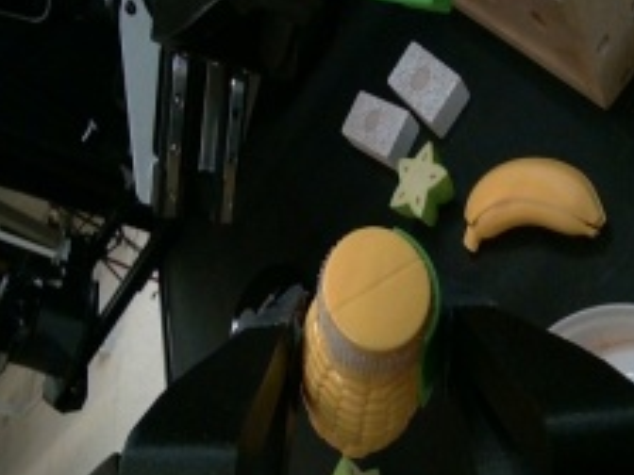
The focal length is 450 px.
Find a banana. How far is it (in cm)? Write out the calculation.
Pixel: (553, 193)
Edge pixels: (466, 208), (596, 192)
Apparent size = √((596 - 466)² + (208 - 192)²) = 131 px
True size ≈ 8.1 cm
Depth = focal length × true size / apparent size = 450 × 8.1 / 131 = 27.8 cm
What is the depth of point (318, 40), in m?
0.544
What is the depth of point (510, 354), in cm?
9.2
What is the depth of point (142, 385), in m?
1.987
